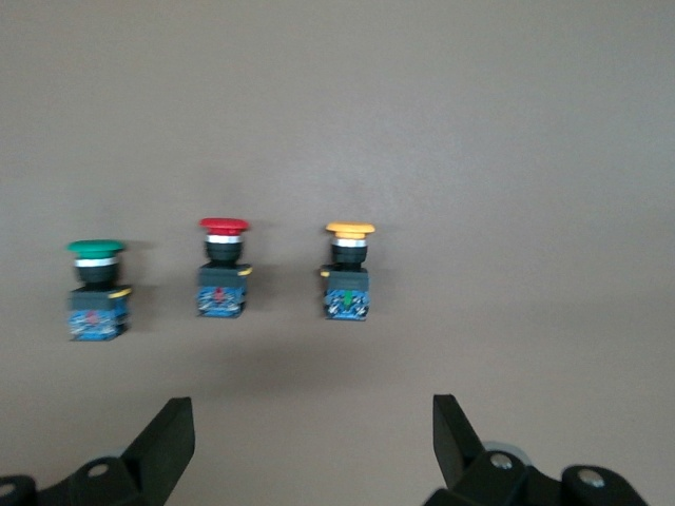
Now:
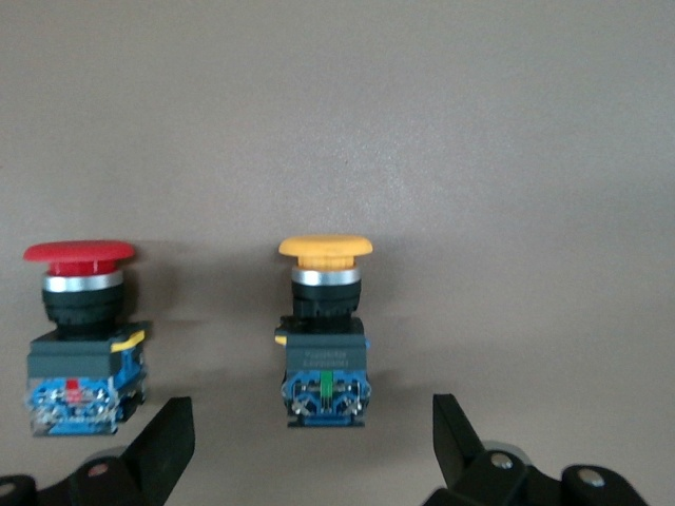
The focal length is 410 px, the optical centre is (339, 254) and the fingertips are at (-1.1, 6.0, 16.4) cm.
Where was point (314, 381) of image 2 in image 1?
[341, 295]
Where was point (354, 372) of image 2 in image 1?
[362, 292]
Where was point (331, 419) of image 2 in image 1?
[348, 316]
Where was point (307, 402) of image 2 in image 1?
[336, 307]
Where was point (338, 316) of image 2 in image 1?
[355, 263]
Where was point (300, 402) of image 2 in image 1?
[333, 306]
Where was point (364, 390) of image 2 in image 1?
[366, 302]
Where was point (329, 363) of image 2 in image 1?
[350, 286]
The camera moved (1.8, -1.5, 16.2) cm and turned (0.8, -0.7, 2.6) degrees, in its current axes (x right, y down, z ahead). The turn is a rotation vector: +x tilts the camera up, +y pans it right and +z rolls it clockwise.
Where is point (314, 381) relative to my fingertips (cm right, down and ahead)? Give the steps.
Same point in image 1: (341, 295)
Lens distortion: small
With the camera's turn undone = (341, 295) rotated by (-0.8, 0.7, -2.6) degrees = (348, 301)
Disparity in y = 301 − 381 = -80 px
Pixels from centre = 301 − 254 = 47 px
Depth = (focal length × move down − pixels from centre × move ahead) / disparity = (410 × (-1.5) − 47 × 16.2) / (-80) = (-615 − 761.4) / (-80) = -1376.4 / (-80) = 17.2 cm
Right of the camera = (x − centre x) × depth / focal length = (314 − 339) × 17.2 / 410 = -1.0 cm
Down from the camera = (y − centre y) × depth / focal length = (381 − 254) × 17.2 / 410 = 5.3 cm
From the fingertips = (right, down, depth) − fingertips = (-1.0, 5.3, 17.2) − (-1.1, 6.0, 16.4) = (0.1, -0.7, 0.8) cm
Between the fingers? maybe
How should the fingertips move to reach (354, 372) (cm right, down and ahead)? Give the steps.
Same point in image 1: (362, 292)
Lens distortion: small
With the camera's turn undone = (362, 292) rotated by (-0.8, 0.7, -2.6) degrees = (369, 297)
Disparity in y = 297 − 372 = -75 px
Pixels from centre = 297 − 254 = 43 px
Depth = (focal length × move down − pixels from centre × move ahead) / disparity = (410 × (-1.5) − 43 × 16.2) / (-75) = (-615 − 696.6) / (-75) = -1311.6 / (-75) = 17.5 cm
Right of the camera = (x − centre x) × depth / focal length = (354 − 339) × 17.5 / 410 = 0.6 cm
Down from the camera = (y − centre y) × depth / focal length = (372 − 254) × 17.5 / 410 = 5.0 cm
From the fingertips = (right, down, depth) − fingertips = (0.6, 5.0, 17.5) − (-1.1, 6.0, 16.4) = (1.7, -1.0, 1.1) cm
Between the fingers? maybe
